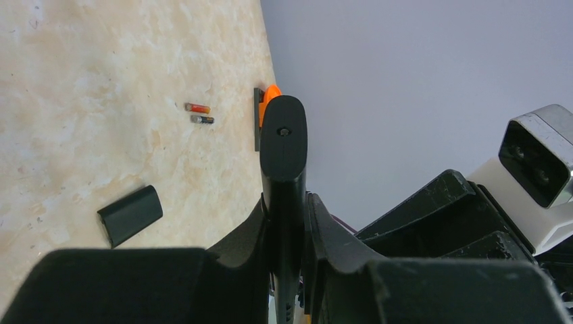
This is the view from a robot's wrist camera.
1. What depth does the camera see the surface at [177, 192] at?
approx. 361 mm
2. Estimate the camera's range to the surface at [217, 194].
approx. 444 mm
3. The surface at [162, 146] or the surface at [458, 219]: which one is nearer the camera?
the surface at [458, 219]
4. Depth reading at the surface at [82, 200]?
approx. 247 mm
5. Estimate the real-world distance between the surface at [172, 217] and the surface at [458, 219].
approx. 301 mm
